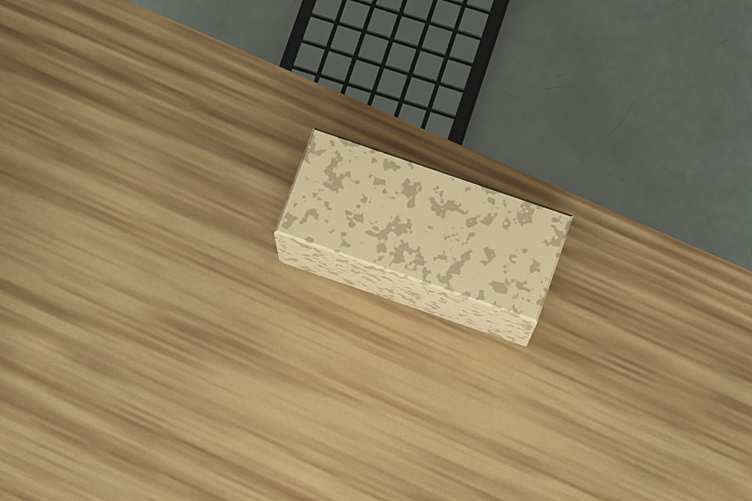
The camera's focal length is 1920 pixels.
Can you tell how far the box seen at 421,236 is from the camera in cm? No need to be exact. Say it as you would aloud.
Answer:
fifty-eight centimetres
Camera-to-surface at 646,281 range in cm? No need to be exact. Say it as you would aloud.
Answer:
sixty-two centimetres
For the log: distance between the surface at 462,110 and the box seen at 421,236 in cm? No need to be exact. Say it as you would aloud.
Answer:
sixty-eight centimetres
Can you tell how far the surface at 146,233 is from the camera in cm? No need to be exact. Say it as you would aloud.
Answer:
sixty-two centimetres
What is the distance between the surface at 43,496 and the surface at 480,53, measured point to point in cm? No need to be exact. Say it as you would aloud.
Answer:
seventy-one centimetres
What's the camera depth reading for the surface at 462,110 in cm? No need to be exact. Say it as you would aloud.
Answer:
one hundred twenty-five centimetres
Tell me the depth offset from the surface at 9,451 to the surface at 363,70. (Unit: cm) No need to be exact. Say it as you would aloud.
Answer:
sixty-five centimetres
